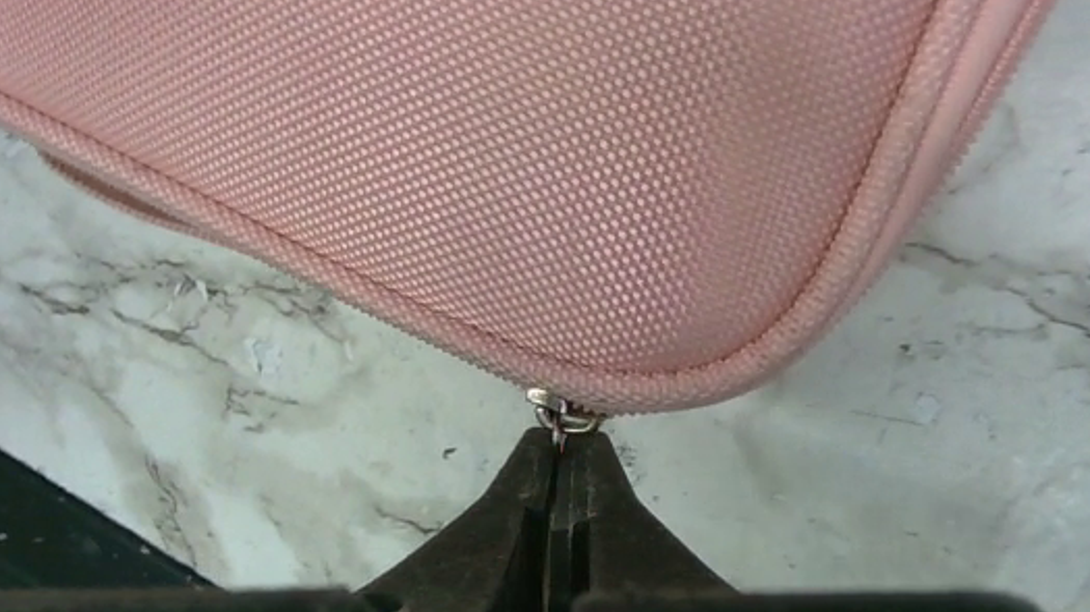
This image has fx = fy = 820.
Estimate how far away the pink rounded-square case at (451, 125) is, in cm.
12.0
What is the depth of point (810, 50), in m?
0.11
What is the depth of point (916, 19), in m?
0.11
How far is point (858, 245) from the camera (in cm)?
11.1
